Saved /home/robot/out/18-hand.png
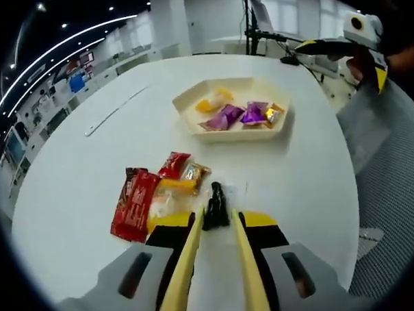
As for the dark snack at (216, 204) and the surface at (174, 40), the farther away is the surface at (174, 40).
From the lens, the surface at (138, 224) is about 0.128 m away.
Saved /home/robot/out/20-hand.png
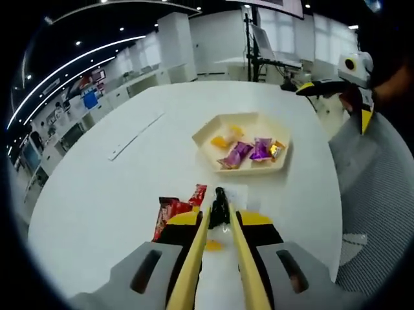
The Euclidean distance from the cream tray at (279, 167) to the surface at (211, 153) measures 0.145 m.
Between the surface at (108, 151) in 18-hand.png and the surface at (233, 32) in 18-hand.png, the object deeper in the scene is the surface at (233, 32) in 18-hand.png.
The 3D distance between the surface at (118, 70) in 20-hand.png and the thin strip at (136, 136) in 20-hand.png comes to 6.381 m.
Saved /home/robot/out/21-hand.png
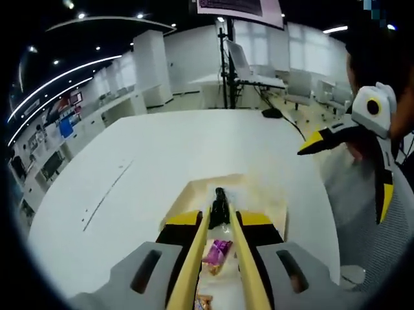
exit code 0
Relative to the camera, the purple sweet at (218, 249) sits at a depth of 0.167 m.
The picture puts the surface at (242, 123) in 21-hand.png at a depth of 0.546 m.
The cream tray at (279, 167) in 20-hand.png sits 0.210 m from the camera.
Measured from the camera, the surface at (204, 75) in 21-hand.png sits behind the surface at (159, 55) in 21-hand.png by 0.787 m.
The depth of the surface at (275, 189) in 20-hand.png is 0.218 m.
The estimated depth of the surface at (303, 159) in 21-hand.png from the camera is 0.336 m.
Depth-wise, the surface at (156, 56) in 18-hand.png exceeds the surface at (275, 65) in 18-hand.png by 1.950 m.
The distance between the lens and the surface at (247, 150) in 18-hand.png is 0.195 m.
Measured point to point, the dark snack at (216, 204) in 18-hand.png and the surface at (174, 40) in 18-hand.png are 4.464 m apart.
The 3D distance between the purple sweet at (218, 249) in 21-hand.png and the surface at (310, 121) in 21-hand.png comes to 2.725 m.
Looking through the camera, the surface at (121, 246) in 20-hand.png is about 0.152 m away.
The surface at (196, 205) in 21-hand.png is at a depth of 0.259 m.
